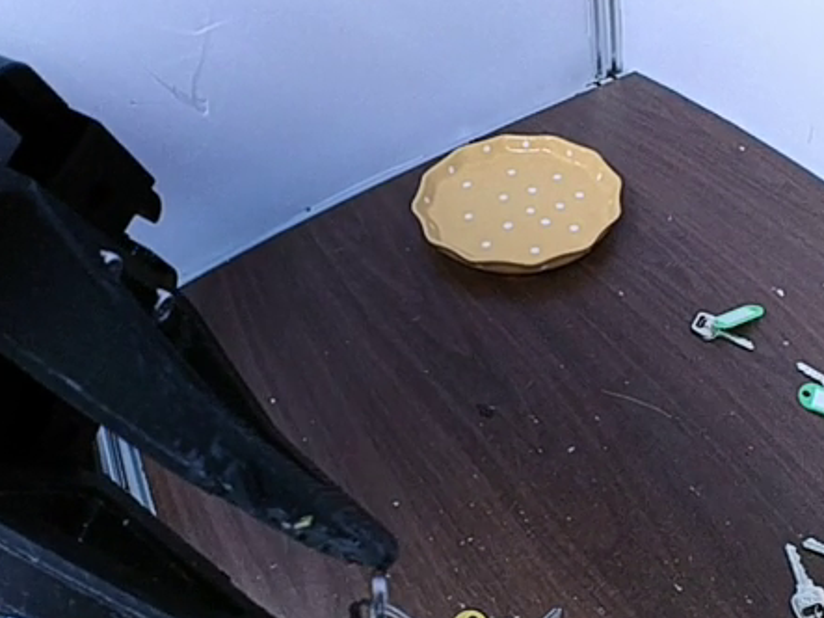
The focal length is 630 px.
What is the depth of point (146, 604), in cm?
8.1
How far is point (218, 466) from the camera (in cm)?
8.3
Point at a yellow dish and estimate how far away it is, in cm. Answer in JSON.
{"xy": [516, 203], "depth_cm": 57.1}
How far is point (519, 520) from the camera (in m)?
0.39
